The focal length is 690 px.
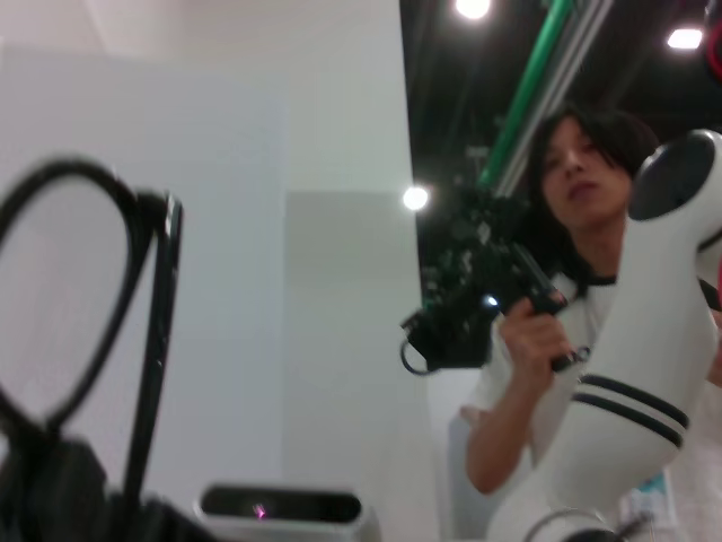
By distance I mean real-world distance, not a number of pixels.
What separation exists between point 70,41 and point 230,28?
1.088 metres

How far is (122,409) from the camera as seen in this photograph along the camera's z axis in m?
0.853

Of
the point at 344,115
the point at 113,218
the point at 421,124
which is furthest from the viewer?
the point at 421,124

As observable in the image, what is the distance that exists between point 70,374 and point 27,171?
28.8 centimetres

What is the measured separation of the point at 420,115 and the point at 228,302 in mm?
4645

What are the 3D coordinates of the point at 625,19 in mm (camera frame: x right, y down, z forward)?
(1564, -1465, 3993)

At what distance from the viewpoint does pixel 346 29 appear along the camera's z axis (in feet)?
7.833

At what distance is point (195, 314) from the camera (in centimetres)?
91.8

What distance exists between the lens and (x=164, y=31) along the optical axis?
2.193 meters

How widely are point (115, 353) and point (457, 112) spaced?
15.446ft

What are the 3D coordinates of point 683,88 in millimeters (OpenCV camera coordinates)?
(2236, -1260, 4712)

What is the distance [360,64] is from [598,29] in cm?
182.1

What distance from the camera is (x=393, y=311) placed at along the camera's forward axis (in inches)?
80.66

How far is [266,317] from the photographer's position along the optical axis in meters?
0.939

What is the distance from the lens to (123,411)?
85.2cm

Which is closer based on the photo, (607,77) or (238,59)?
(238,59)

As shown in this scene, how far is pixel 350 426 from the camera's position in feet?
6.259

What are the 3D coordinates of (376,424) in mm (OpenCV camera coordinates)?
(64, 419, 1921)

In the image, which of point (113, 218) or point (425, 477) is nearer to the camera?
point (113, 218)

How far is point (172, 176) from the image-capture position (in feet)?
3.216

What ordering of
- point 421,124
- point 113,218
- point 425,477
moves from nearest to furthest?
1. point 113,218
2. point 425,477
3. point 421,124

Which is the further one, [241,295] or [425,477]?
[425,477]

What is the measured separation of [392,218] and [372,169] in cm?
17.4
